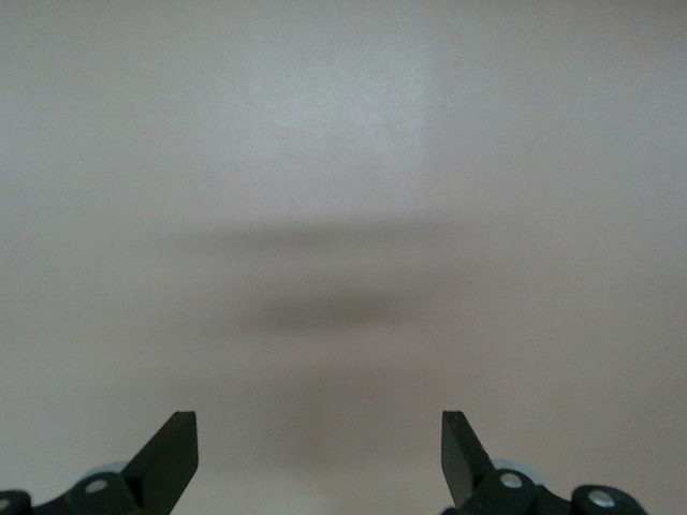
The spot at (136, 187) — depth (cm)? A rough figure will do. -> It's 47 centimetres away.
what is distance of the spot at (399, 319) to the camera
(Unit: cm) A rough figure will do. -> 51 centimetres, roughly.
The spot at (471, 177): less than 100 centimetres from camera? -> yep
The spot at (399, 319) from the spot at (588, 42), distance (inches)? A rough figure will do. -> Close to 15 inches.
